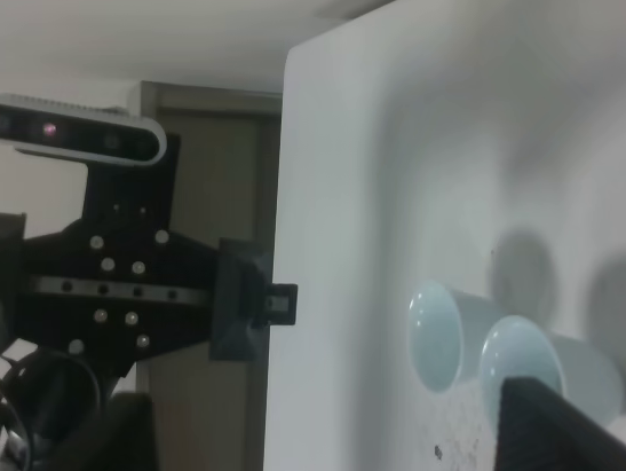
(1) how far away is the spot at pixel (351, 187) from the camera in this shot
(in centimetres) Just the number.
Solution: 55.3
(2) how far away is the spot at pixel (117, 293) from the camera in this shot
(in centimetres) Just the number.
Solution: 28.2
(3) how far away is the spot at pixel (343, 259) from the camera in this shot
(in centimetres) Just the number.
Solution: 56.7
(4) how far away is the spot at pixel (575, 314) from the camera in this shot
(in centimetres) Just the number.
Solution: 30.2
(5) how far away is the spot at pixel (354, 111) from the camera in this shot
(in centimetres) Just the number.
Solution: 55.1
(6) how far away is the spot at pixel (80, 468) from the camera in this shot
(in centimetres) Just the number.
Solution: 9.2
